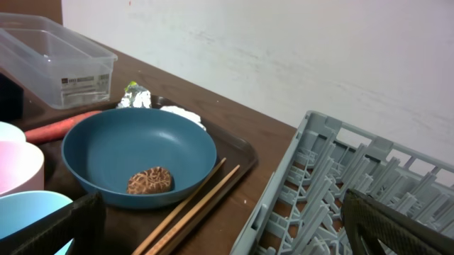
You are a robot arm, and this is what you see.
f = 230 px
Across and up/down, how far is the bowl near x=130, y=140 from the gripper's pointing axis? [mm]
Left 160mm, then down 110mm.
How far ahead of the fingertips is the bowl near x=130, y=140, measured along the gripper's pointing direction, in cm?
26.7cm.
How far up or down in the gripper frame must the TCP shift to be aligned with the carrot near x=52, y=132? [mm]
Down 79mm.
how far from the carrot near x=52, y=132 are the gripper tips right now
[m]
0.358m.
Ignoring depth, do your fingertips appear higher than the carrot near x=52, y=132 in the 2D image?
No.
